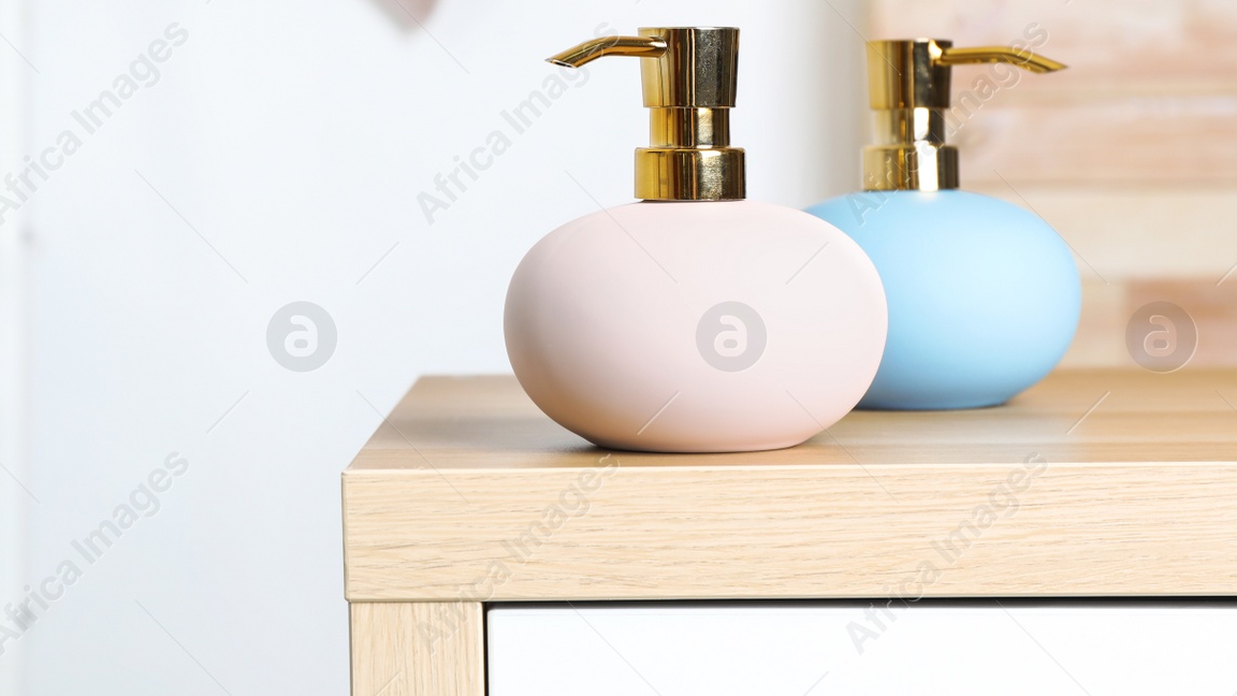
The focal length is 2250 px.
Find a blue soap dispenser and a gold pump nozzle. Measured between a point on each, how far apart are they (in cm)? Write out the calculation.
Blue soap dispenser: at (951, 246), depth ~ 79.7 cm
Gold pump nozzle: at (681, 109), depth ~ 73.8 cm
Offset in the image plane ~ 11.1 cm
Depth offset = 79.7 - 73.8 = 5.9 cm
Straight-line distance = sqrt(offset in the image plane**2 + depth offset**2) = sqrt(11.1**2 + 5.9**2) = 12.6 cm
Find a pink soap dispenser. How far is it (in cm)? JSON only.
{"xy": [692, 286], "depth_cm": 70.2}
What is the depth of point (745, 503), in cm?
66.8
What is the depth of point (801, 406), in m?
0.70
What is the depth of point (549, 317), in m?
0.71
